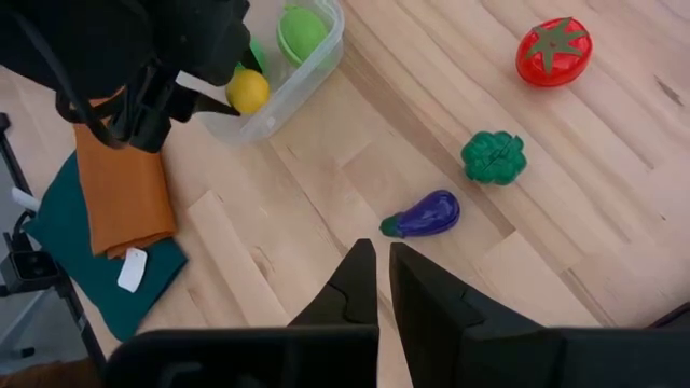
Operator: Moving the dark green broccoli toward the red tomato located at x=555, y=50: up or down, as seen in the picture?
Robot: up
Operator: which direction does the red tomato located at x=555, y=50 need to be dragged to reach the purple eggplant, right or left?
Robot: left
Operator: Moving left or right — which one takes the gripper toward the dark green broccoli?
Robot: right
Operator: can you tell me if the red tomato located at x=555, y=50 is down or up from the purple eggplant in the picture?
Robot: up
